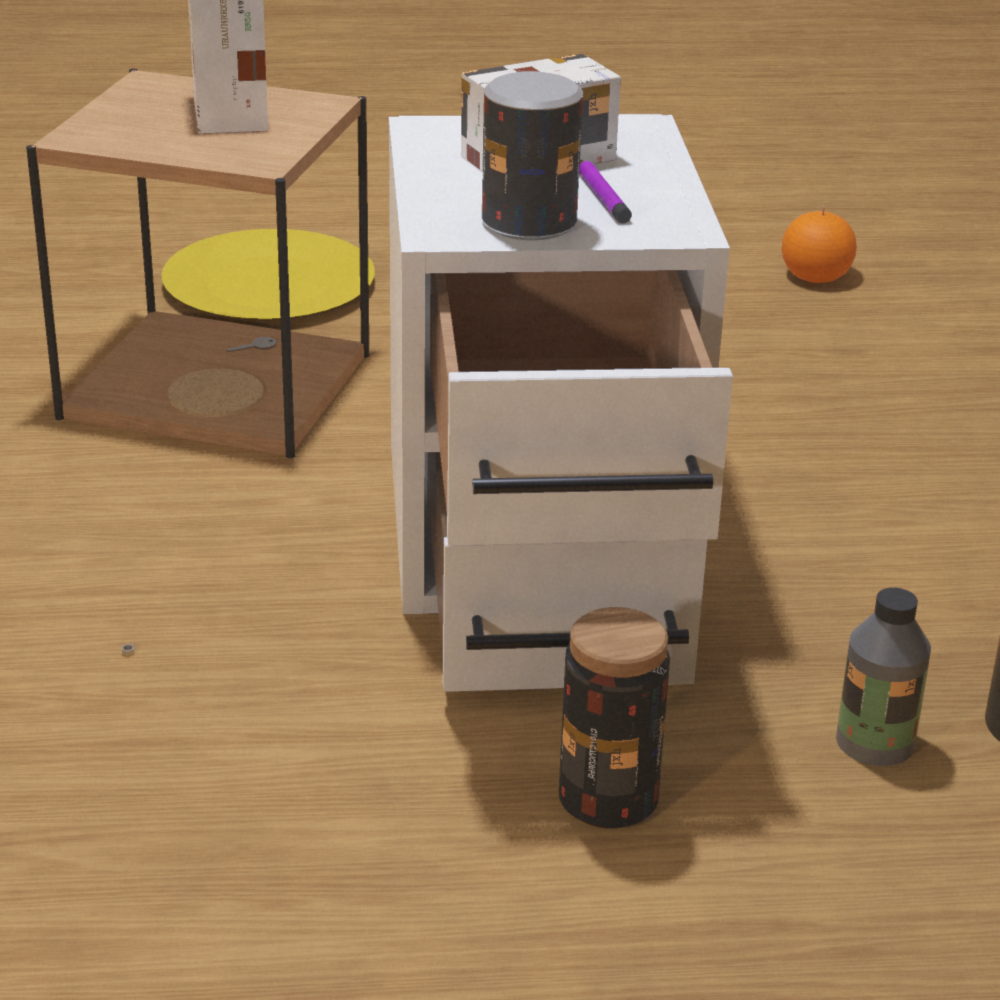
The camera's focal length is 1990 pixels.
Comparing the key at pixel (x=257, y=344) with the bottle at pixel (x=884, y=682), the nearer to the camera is the bottle.
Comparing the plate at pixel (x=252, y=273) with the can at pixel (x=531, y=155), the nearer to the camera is the can.
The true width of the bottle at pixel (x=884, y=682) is six centimetres.
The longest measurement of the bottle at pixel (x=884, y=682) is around fourteen centimetres.
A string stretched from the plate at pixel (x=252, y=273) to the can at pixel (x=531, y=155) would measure eighty centimetres.
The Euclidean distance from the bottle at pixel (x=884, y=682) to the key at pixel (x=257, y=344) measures eighty-three centimetres.
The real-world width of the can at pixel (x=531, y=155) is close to seven centimetres.
